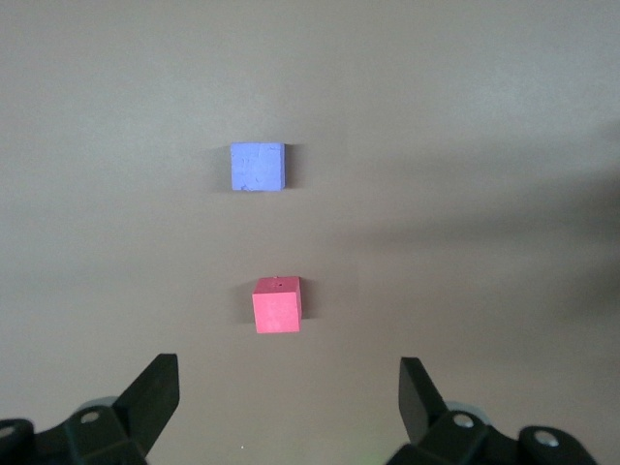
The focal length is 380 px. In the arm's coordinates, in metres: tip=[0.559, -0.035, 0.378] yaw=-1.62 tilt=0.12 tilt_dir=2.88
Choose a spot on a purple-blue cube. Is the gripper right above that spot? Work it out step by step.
Purple-blue cube: at (257, 160)
Spot straight below the gripper: (312, 226)
Gap right in the picture ≈ -0.065 m
Gap up in the picture ≈ 0.095 m
Picture right, in the arm's axes = (cos(yaw), sin(yaw)) = (cos(-1.62), sin(-1.62)) = (-0.049, -0.999)
Picture up, in the arm's axes = (-sin(yaw), cos(yaw)) = (0.999, -0.049)
Move = gap right * picture right + gap up * picture up = -0.065 * (-0.049, -0.999) + 0.095 * (0.999, -0.049) = (0.098, 0.060) m
New position = tip + move = (0.559, -0.035) + (0.098, 0.060) = (0.657, 0.025) m
Distance to move = sqrt(0.098^2 + 0.060^2) = 0.115 m
Lined up (within 0.02 m)? 0.115 >= 0.02, so no
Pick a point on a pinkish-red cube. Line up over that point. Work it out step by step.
Pinkish-red cube: at (276, 297)
Spot straight below the gripper: (312, 226)
Gap right in the picture ≈ -0.049 m
Gap up in the picture ≈ -0.088 m
Picture right, in the arm's axes = (cos(yaw), sin(yaw)) = (cos(-1.62), sin(-1.62)) = (-0.049, -0.999)
Picture up, in the arm's axes = (-sin(yaw), cos(yaw)) = (0.999, -0.049)
Move = gap right * picture right + gap up * picture up = -0.049 * (-0.049, -0.999) + (-0.088) * (0.999, -0.049) = (-0.086, 0.053) m
New position = tip + move = (0.559, -0.035) + (-0.086, 0.053) = (0.473, 0.018) m
Distance to move = sqrt((-0.086)^2 + 0.053^2) = 0.101 m
Lined up before the move (within 0.02 m)? 0.101 >= 0.02, so no
